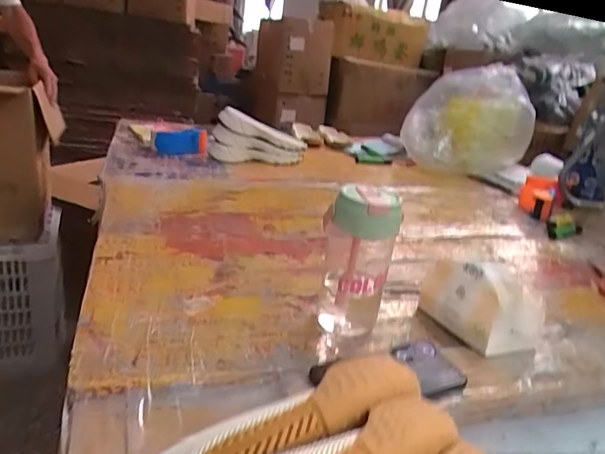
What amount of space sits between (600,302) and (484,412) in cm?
39.2

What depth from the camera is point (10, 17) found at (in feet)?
5.81

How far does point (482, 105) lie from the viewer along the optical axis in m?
1.47

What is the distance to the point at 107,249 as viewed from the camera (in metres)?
0.78

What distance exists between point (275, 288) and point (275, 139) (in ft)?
2.48

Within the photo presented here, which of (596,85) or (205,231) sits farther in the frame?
(596,85)

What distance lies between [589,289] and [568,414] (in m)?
0.31

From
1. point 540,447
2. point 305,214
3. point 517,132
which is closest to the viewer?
point 540,447

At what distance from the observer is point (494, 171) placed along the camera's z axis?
1467mm

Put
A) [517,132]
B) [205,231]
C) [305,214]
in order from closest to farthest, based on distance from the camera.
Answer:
[205,231], [305,214], [517,132]

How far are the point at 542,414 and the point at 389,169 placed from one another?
102.3cm

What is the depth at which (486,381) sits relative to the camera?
0.58 meters

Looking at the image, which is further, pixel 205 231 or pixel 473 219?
pixel 473 219

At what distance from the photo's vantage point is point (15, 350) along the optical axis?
59.46 inches

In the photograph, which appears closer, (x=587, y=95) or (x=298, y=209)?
(x=298, y=209)

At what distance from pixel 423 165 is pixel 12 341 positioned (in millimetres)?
1370

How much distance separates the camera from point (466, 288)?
25.66 inches

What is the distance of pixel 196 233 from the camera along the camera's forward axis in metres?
0.89

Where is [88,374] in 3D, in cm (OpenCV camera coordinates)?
(-21.9, 15.1, 50.0)

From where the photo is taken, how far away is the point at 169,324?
614 millimetres

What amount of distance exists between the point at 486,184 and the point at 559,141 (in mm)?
1240

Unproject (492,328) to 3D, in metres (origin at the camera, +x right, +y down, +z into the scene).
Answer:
(0.231, 0.123, 0.593)

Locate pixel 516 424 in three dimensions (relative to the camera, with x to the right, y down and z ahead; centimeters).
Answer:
(26.0, 24.1, 59.3)
